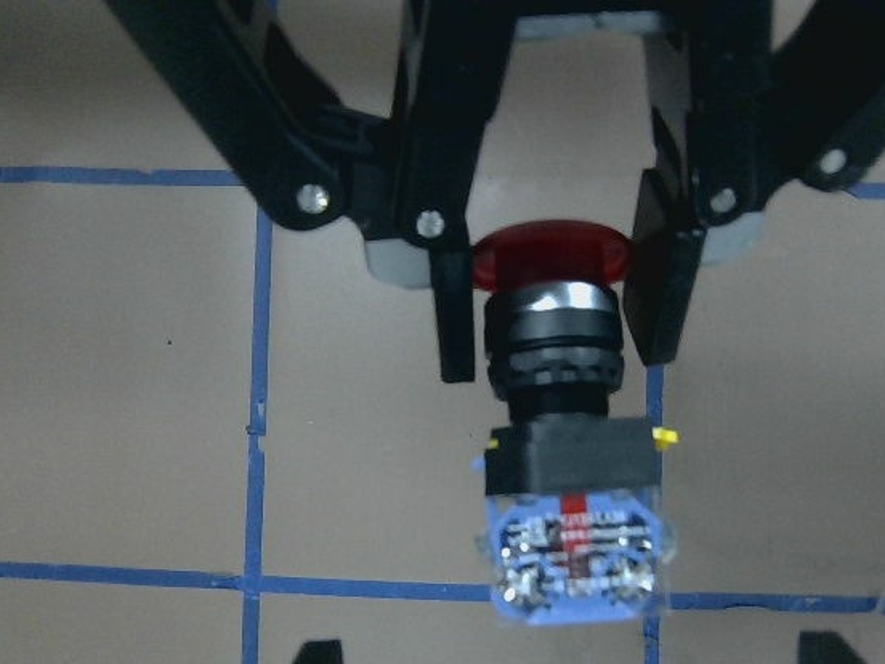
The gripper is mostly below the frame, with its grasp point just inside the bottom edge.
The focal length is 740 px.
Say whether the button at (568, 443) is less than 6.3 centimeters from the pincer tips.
Yes
